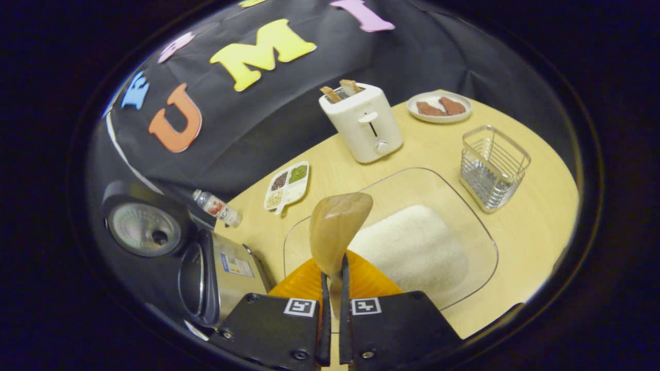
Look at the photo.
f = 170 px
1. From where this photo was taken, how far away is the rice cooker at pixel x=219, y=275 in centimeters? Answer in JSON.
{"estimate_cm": 18.2}
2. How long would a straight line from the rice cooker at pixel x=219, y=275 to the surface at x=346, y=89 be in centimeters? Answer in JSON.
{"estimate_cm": 51.2}
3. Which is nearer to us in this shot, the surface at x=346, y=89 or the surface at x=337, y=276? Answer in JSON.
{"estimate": "surface at x=337, y=276"}
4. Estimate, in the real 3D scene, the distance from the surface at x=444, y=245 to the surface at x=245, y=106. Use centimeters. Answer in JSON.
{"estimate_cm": 73.3}
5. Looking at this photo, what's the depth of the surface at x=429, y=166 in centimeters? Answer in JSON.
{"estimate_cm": 28.7}
